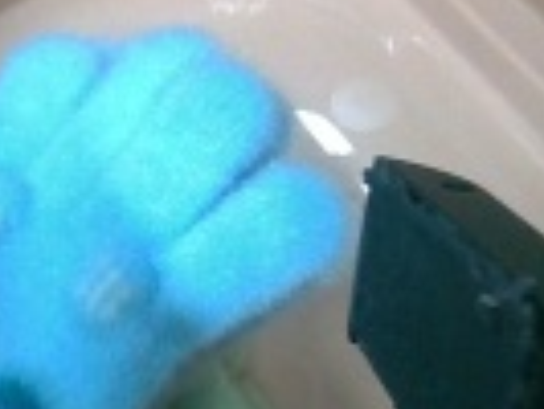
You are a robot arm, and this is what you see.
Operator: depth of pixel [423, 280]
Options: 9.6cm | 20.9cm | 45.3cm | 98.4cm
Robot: 9.6cm
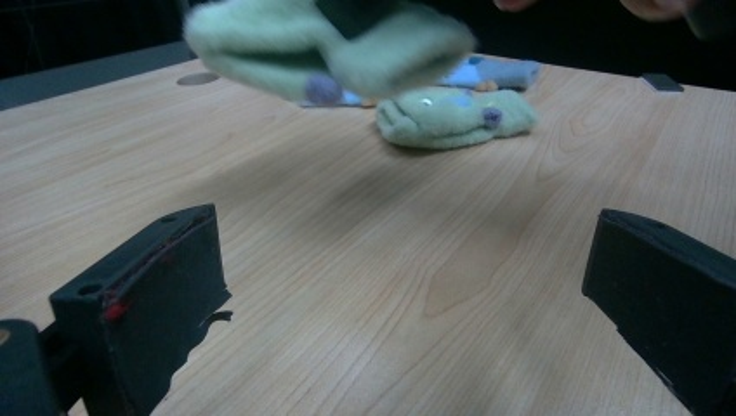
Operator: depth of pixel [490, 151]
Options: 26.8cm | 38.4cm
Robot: 26.8cm
